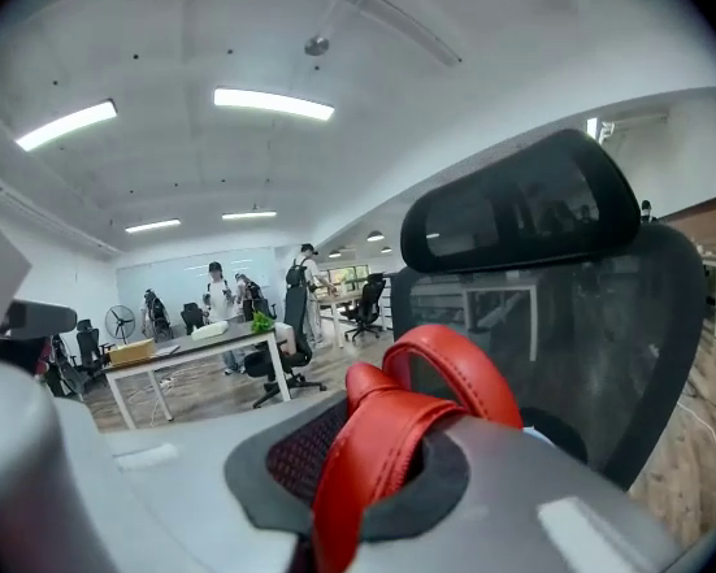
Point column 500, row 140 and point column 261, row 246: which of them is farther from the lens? point column 261, row 246
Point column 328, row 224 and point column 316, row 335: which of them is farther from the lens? point column 328, row 224
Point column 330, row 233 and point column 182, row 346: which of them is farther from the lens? point column 330, row 233
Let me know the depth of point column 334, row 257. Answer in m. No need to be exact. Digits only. 6.4
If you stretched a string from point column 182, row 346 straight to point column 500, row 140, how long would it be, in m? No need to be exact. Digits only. 3.3
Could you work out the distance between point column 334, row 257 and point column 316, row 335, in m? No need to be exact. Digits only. 3.6
